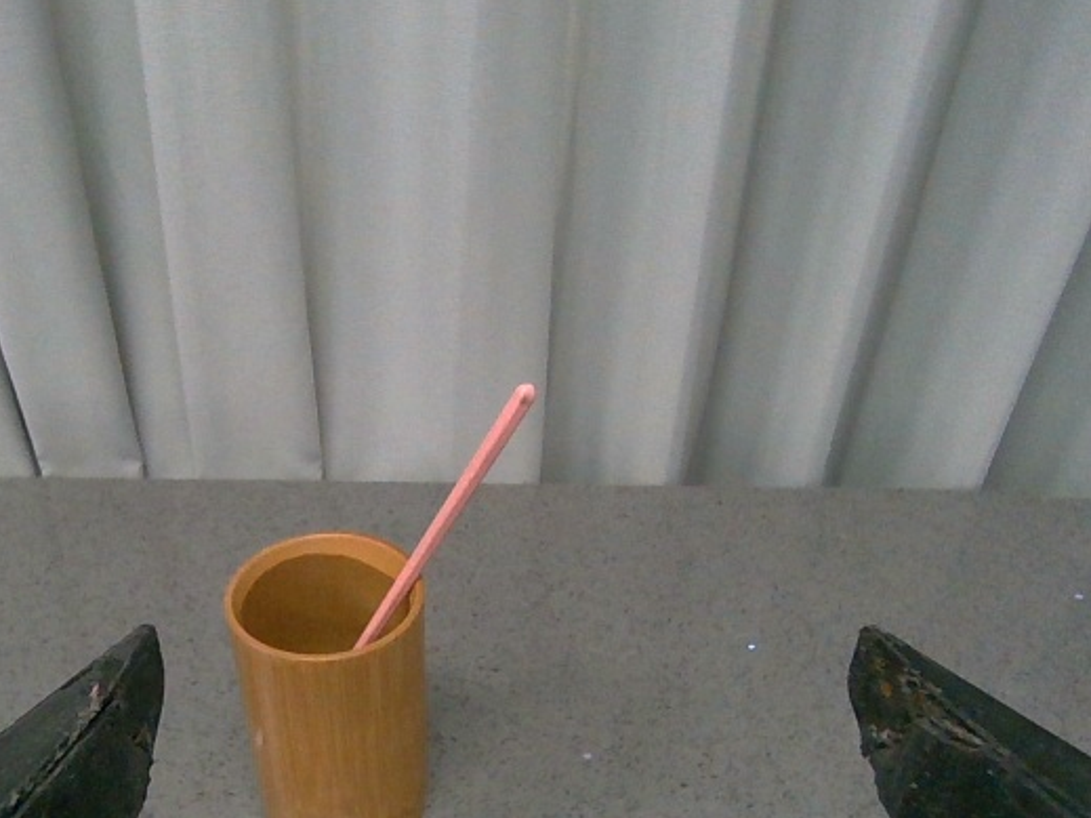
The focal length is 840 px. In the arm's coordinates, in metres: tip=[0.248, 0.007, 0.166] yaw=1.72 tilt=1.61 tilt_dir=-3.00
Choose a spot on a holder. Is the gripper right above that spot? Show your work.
Holder: pixel (331, 726)
Going straight down, the gripper lands: below the image
Error right in the image ≈ -0.048 m
Error up in the image ≈ 0.162 m
Image right, in the arm's axes = (cos(yaw), sin(yaw)) = (cos(1.72), sin(1.72)) = (-0.149, 0.989)
Image up, in the arm's axes = (-sin(yaw), cos(yaw)) = (-0.989, -0.149)
Move = error right × image right + error up × image up = -0.048 × (-0.149, 0.989) + 0.162 × (-0.989, -0.149) = (-0.153, -0.072) m
Target = tip + move = (0.248, 0.007) + (-0.153, -0.072) = (0.095, -0.065) m
Length of the move = √((-0.153)² + (-0.072)²) = 0.169 m
Lined up (within 0.02 m)? 0.169 ≥ 0.02, so no
